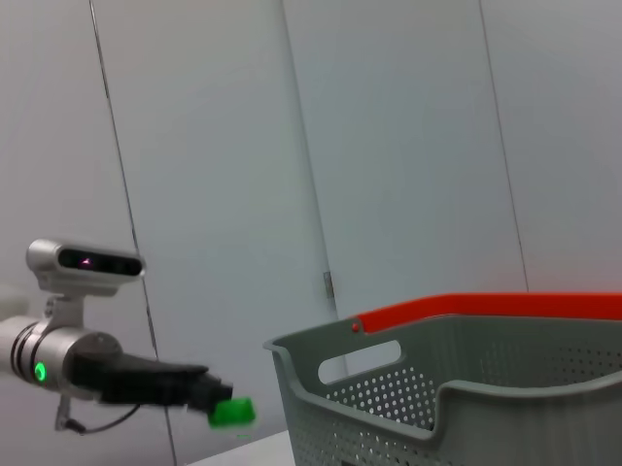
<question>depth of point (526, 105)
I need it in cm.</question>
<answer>61.6 cm</answer>
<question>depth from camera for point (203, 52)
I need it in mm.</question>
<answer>910 mm</answer>
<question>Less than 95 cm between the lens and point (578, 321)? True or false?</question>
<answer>true</answer>
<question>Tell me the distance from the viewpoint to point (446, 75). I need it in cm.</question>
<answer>70.1 cm</answer>
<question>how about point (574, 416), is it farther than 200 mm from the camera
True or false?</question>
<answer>true</answer>
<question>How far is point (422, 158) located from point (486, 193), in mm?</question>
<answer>110 mm</answer>
